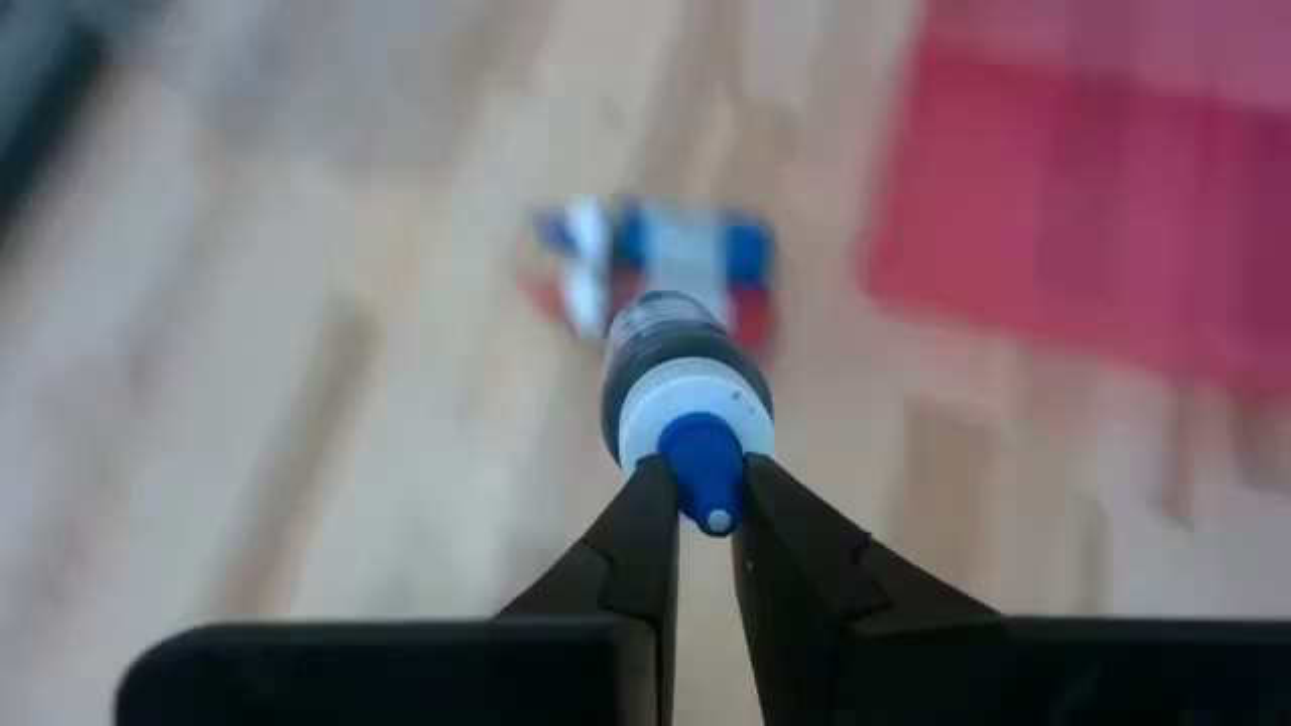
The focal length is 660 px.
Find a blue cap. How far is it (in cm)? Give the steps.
Position in the image: (700, 450)
Opposite edges: (687, 416), (732, 531)
Size in the image = sqrt((732 - 687)^2 + (531 - 416)^2) = 123 px
Physical size ≈ 2.1 cm
Depth = focal length * physical size / size in the image = 660 * 2.1 / 123 = 11.3 cm
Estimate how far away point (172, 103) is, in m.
0.380
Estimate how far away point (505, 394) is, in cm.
32.8
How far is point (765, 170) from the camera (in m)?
0.360
